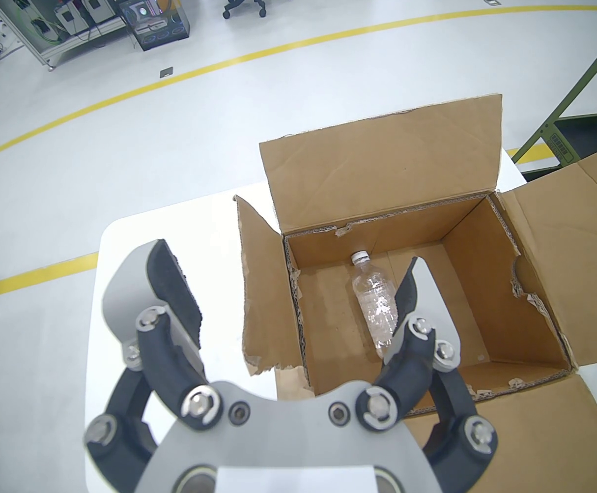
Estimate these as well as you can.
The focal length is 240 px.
What is the true 3D distance from the box at [482, 291] to the surface at [470, 239]? Answer: ~87 mm
What is the true 3D distance from the surface at [526, 179] to the surface at [245, 92]? Answer: ~1734 mm
What is the true 3D distance from the surface at [100, 265] to the surface at [274, 112]? Answer: ~1398 mm
What is the true 3D distance from the surface at [401, 233] to the surface at [206, 240]? Answer: ~400 mm
Depth estimate for the box at [482, 291], please. Answer: It's 376 mm away.
Need depth of the surface at [100, 265] from the camera. Answer: 526 mm.
